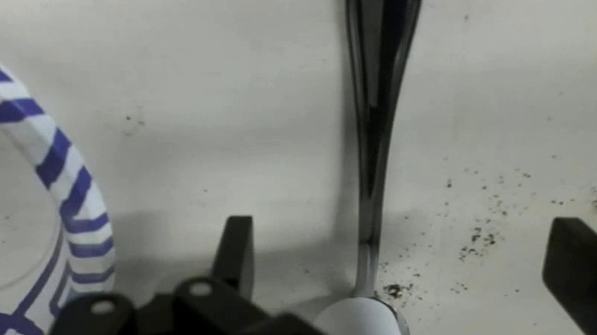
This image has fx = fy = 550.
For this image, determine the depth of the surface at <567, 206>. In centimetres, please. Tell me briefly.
It's about 20.3 cm away.
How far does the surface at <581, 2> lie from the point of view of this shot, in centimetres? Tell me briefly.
16.3 cm or so.
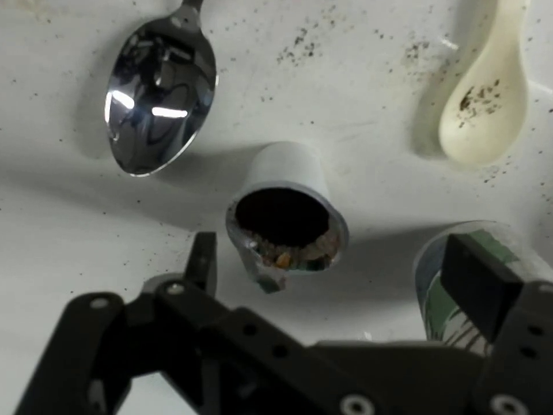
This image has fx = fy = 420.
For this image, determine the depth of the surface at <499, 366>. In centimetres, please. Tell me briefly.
It's about 8.1 cm away.
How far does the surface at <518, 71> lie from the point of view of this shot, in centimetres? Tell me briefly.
17.7 cm or so.
